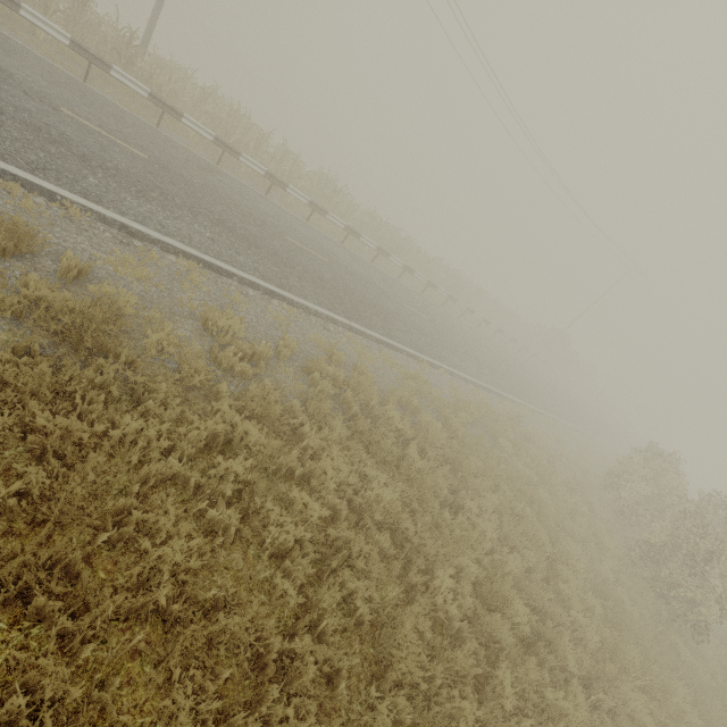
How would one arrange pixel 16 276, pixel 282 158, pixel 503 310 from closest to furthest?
pixel 16 276
pixel 282 158
pixel 503 310

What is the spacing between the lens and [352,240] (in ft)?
63.1

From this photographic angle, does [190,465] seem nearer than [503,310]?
Yes

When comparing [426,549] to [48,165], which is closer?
[426,549]

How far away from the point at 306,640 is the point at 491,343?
2197 cm

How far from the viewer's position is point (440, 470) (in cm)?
768

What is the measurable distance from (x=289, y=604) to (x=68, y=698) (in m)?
2.14

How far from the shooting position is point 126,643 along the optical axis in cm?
287

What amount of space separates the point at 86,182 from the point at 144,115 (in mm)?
7750

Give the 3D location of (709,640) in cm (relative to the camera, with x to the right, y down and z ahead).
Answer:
(892, 713, 938)

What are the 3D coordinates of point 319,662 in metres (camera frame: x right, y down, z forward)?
(-0.44, 2.98, 3.62)

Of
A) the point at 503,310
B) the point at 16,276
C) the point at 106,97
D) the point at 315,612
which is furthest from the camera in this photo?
the point at 503,310

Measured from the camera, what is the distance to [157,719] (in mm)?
2742

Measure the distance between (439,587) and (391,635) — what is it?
1.56 m

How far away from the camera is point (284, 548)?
439 centimetres

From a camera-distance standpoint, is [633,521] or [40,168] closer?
[40,168]

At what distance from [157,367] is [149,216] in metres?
4.17

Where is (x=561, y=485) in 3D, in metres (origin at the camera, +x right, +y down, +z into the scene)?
(6.41, 3.95, 11.75)

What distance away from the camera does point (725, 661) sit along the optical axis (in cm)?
1033
